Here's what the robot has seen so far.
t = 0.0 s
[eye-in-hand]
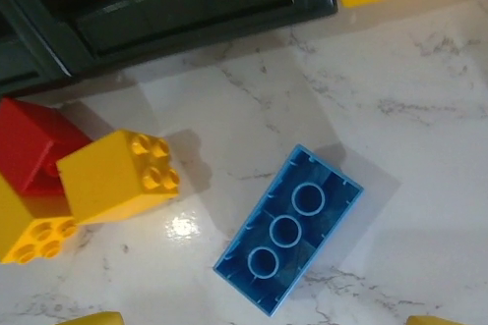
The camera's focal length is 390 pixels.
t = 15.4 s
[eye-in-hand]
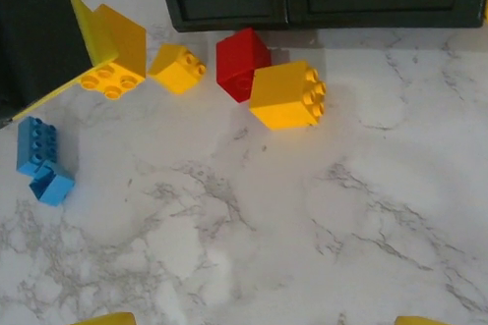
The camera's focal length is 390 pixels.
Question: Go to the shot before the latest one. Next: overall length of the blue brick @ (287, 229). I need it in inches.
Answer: Roughly 2.5 in.

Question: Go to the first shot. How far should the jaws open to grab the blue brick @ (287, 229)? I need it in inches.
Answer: Roughly 1.2 in.

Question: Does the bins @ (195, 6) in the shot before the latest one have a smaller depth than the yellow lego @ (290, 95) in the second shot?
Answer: Yes.

